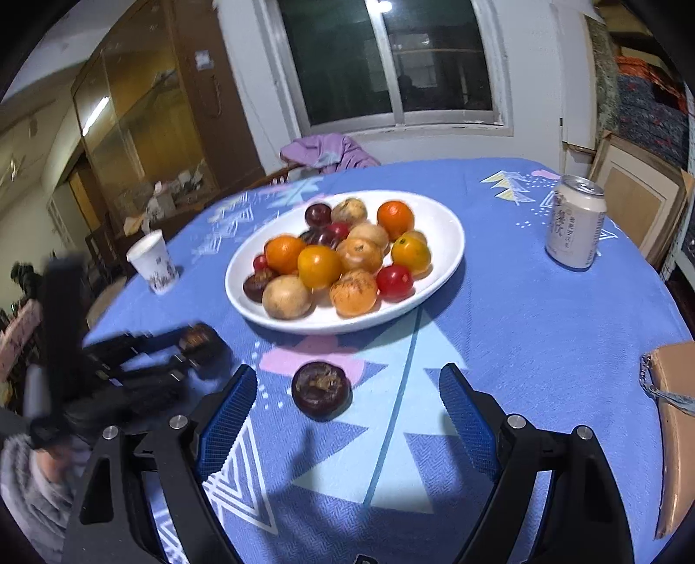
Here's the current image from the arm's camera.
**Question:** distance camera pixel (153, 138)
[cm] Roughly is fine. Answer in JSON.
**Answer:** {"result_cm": 114}

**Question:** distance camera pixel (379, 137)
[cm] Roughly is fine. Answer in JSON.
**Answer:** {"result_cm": 119}

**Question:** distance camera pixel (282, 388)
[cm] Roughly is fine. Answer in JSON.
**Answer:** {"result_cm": 20}

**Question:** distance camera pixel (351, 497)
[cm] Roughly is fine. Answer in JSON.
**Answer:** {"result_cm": 13}

